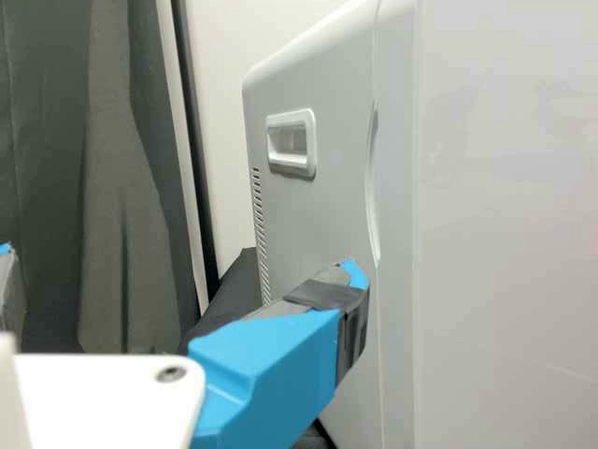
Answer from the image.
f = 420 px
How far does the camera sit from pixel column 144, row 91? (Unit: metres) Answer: Somewhere near 1.292 metres.
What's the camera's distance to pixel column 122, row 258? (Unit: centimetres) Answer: It's 118.8 centimetres away.
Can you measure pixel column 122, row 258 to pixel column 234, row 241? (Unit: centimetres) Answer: ~38.7 centimetres
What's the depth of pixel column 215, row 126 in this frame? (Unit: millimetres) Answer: It's roughly 1385 millimetres from the lens.
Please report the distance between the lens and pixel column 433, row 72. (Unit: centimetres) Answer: Depth: 19.7 centimetres.
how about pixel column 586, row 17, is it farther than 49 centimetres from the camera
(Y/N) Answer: N
